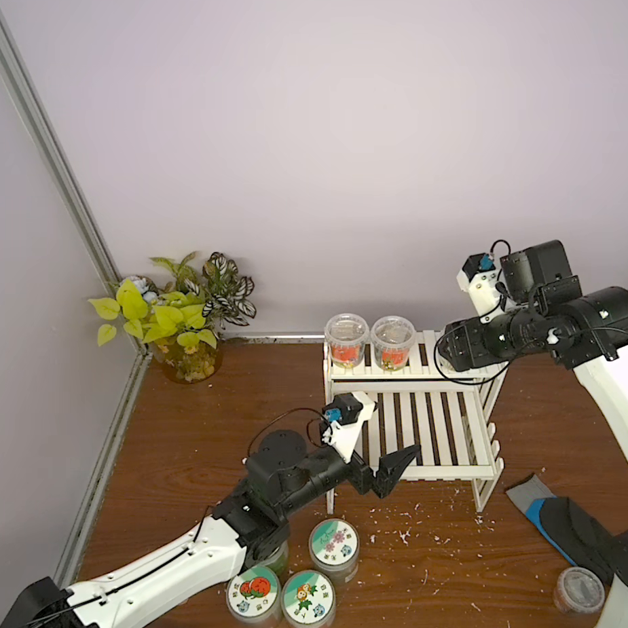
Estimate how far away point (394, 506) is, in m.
0.945
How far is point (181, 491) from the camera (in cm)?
97.9
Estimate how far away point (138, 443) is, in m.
1.068
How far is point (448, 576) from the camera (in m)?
0.867
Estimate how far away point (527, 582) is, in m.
0.863
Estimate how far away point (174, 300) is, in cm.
103.9
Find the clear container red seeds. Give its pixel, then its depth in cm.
(347, 333), 76.8 cm
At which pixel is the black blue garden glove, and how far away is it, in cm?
(560, 516), 92.3 cm
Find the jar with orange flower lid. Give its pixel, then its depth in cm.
(309, 598), 76.0 cm
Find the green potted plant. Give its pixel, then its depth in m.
(181, 318), 0.978 m
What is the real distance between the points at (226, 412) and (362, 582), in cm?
48.2
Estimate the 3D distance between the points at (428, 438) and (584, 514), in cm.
33.0
